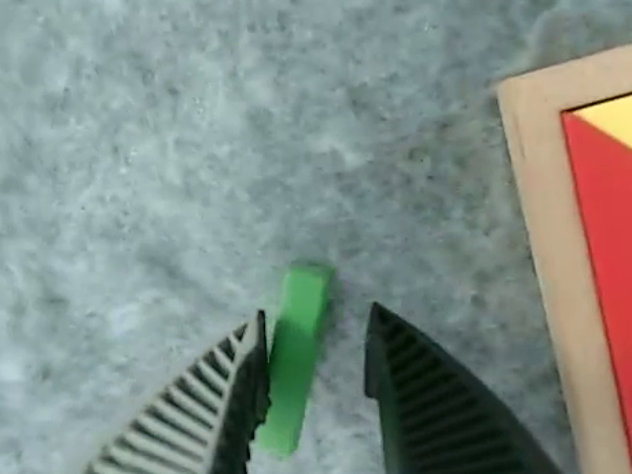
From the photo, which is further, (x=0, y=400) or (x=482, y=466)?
(x=0, y=400)

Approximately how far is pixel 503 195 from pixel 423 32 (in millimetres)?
42

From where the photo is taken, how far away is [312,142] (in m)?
0.147

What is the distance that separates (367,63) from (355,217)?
36 mm

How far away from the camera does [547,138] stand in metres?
0.135

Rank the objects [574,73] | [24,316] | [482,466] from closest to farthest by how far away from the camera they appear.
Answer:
1. [482,466]
2. [574,73]
3. [24,316]

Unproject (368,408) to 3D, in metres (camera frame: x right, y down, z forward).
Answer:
(0.013, 0.043, 0.155)

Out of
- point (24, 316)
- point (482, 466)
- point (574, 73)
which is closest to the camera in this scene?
point (482, 466)

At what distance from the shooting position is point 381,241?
14.9 centimetres

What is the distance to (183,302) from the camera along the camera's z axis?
0.155m

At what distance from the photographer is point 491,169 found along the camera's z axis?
14.5cm

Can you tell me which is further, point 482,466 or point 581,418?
point 581,418

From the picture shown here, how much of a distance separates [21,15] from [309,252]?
87 millimetres

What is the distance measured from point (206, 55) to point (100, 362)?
80 millimetres

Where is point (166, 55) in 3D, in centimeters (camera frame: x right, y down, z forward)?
(-3.5, -4.2, 14.8)

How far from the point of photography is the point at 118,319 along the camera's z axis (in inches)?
6.14

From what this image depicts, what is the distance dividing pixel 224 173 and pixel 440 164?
0.169 feet

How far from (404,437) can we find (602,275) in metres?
0.070

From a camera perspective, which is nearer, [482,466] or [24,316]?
[482,466]

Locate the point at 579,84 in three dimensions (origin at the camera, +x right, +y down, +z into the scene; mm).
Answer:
(57, -33, 133)

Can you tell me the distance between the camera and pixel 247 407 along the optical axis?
0.109 meters

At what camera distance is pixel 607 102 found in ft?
0.436

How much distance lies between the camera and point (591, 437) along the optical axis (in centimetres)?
14.3
